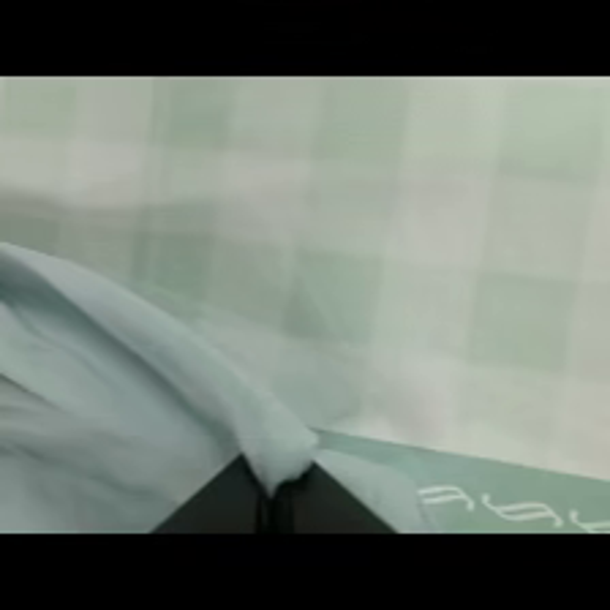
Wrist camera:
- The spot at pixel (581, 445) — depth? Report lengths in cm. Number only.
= 26.0
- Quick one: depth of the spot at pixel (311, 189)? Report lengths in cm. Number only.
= 29.0
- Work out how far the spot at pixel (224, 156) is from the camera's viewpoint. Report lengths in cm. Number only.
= 30.0
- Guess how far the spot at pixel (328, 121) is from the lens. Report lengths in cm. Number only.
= 28.9
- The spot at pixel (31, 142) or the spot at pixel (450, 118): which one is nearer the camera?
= spot at pixel (450, 118)
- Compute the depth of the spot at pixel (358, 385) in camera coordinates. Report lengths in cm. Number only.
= 28.2
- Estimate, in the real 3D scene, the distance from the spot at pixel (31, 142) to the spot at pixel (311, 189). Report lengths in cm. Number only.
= 14.9
